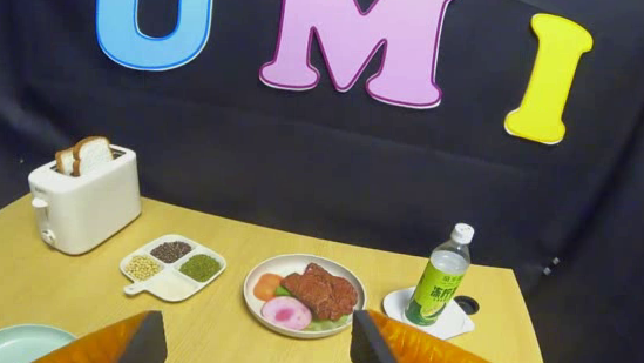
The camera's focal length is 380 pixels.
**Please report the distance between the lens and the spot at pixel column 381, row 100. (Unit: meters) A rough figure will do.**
0.70 meters

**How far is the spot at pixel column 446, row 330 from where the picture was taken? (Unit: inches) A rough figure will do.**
22 inches

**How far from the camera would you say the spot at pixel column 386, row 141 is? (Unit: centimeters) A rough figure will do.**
73 centimeters

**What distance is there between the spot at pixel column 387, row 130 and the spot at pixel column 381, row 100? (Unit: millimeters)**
70 millimeters

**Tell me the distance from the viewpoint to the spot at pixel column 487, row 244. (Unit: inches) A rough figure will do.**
32 inches

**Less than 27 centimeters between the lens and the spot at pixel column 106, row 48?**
No

